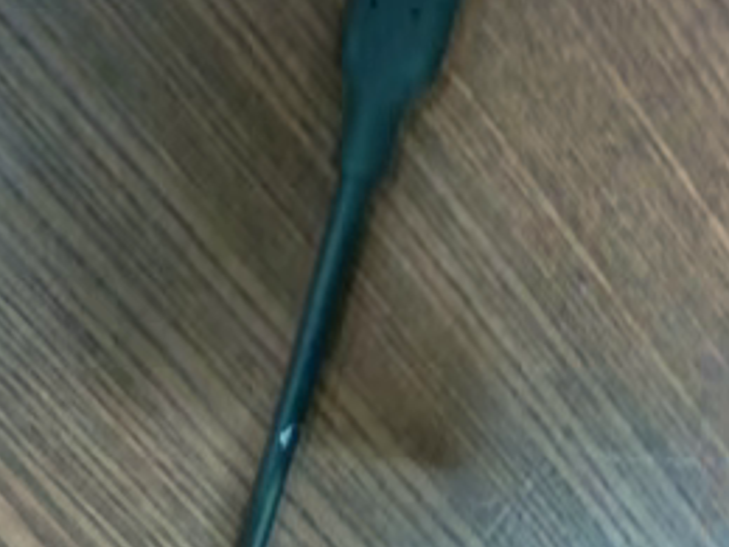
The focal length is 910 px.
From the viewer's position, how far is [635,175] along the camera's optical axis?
0.368 feet

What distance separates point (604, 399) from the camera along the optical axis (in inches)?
4.60

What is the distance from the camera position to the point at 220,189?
0.110 metres

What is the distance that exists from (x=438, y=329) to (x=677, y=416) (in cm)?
3.3

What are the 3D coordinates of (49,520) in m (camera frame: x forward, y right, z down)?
(0.116, -0.042, 0.032)

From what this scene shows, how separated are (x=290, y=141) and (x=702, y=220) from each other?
0.168 ft

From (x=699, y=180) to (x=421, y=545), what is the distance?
0.058 meters

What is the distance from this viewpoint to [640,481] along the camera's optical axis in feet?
0.392

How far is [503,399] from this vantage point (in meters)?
0.116

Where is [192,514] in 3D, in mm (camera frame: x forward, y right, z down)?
(117, -23, 32)

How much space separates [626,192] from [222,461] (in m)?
0.061

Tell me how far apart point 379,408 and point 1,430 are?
0.159 feet

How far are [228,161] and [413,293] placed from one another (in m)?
0.028

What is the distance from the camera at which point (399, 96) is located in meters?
0.105

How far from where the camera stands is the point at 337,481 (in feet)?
0.385

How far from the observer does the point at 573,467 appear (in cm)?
11.8

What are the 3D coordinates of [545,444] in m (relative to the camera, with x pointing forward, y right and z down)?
(0.118, 0.023, 0.022)

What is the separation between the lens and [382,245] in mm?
112
